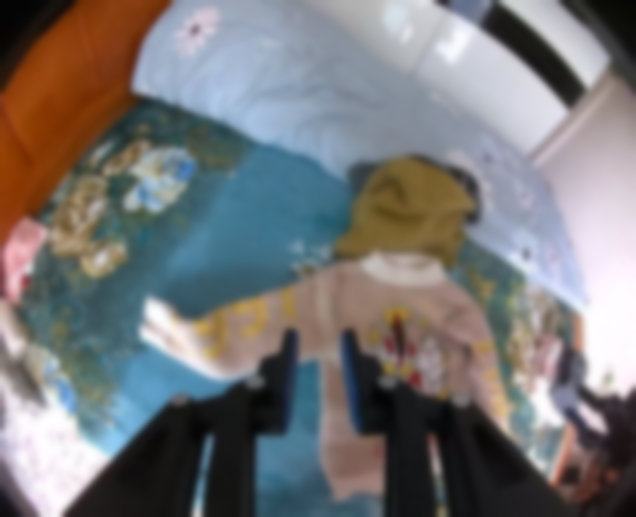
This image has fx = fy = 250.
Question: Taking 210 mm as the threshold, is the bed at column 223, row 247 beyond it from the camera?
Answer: Yes

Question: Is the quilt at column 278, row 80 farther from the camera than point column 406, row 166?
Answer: Yes

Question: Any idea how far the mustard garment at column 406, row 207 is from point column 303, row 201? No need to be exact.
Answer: 225 mm

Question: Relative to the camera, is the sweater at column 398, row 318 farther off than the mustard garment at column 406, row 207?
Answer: Yes

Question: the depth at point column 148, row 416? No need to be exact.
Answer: 275 mm

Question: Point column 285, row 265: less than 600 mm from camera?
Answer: Yes

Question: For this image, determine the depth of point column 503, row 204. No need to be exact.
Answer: 587 mm

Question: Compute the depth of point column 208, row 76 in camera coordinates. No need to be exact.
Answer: 435 mm

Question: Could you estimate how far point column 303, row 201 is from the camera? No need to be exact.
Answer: 494 mm

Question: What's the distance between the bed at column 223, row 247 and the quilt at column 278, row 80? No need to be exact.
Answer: 436 mm

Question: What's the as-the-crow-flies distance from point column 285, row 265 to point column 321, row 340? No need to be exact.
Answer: 148 mm

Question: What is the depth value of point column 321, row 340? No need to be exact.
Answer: 372 mm

